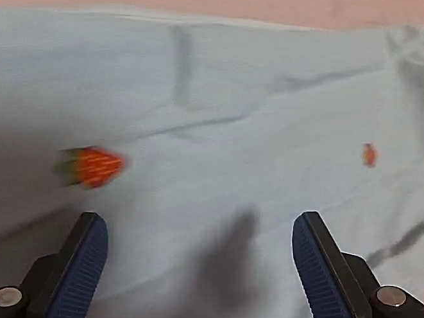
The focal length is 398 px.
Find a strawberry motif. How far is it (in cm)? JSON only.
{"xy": [92, 168], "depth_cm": 14.1}
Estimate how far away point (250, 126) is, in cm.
18.2
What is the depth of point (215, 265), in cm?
15.7
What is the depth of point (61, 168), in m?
0.14
